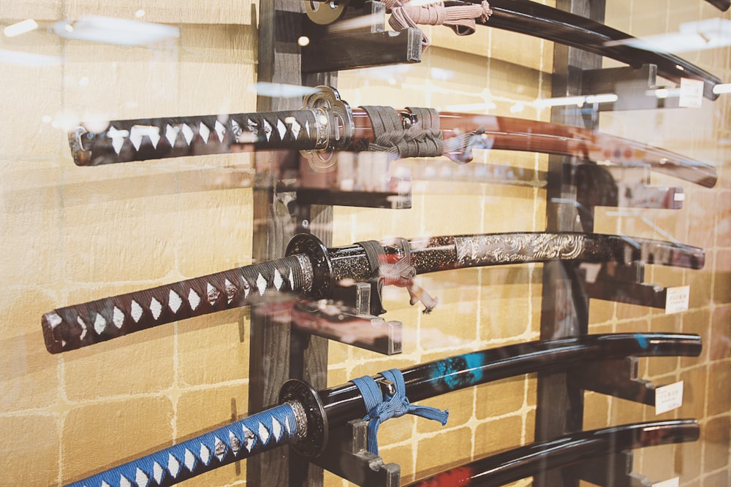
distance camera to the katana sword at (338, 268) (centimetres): 105.7
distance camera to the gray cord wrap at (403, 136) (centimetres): 109.5
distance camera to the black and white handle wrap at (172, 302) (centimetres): 94.6
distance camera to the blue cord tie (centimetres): 110.7
